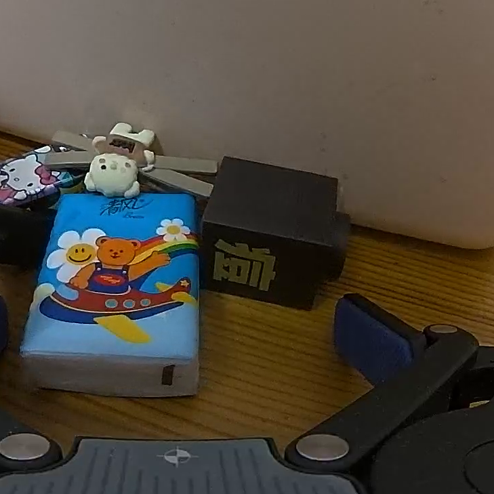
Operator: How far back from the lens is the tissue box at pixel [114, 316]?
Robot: 13.0 centimeters.
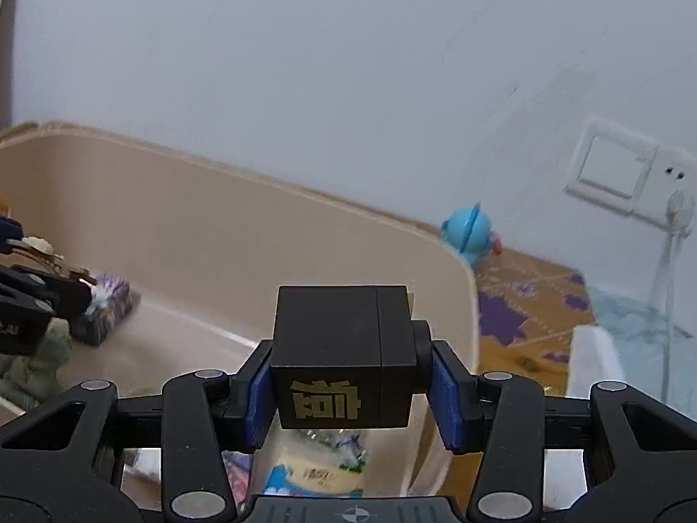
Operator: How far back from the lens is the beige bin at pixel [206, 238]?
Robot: 32.4 centimeters.
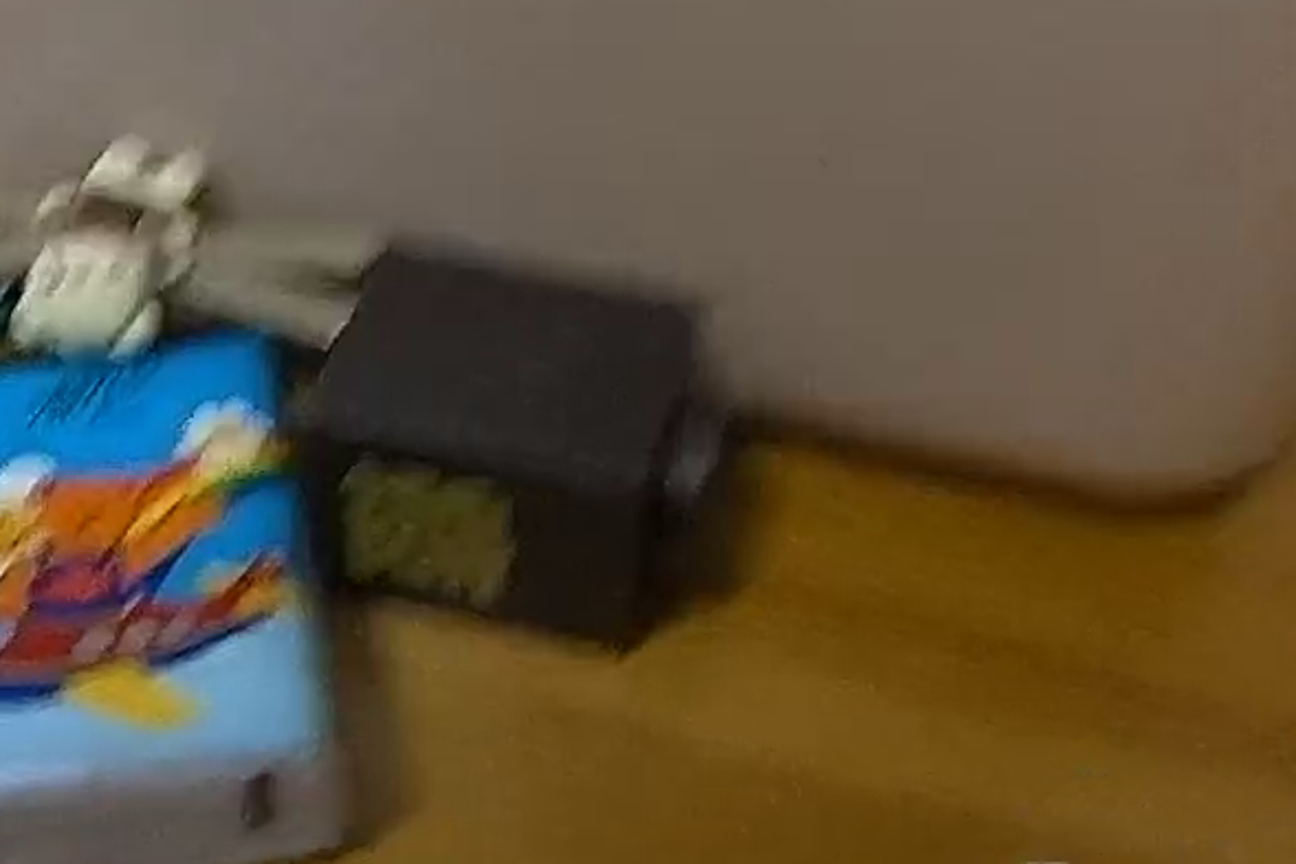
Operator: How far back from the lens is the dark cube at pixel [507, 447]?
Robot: 18.1 centimeters.
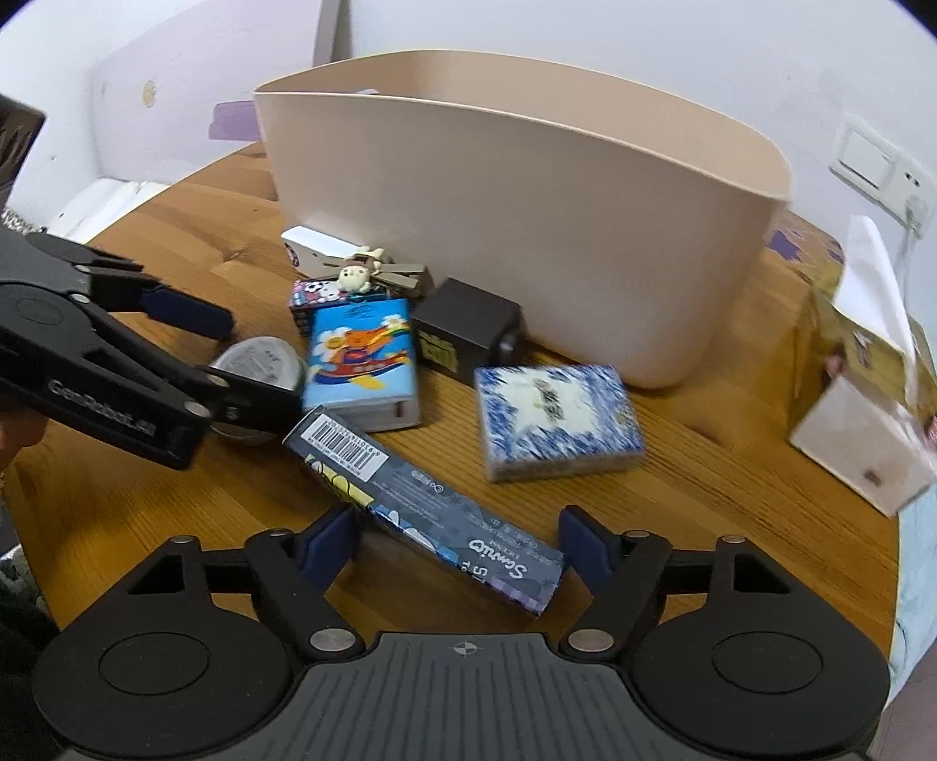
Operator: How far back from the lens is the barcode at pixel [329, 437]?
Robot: 16.1 centimeters.
